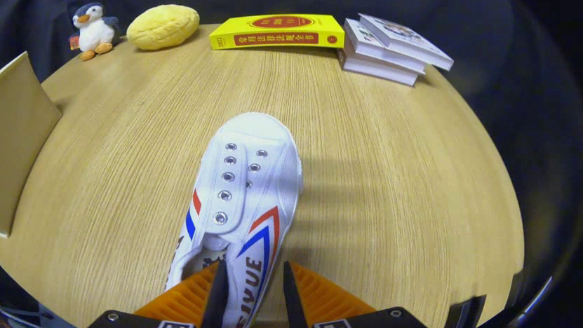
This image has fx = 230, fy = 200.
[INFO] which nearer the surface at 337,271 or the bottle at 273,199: No bottle visible.
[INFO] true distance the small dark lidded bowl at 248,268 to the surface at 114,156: Can't see any small dark lidded bowl.
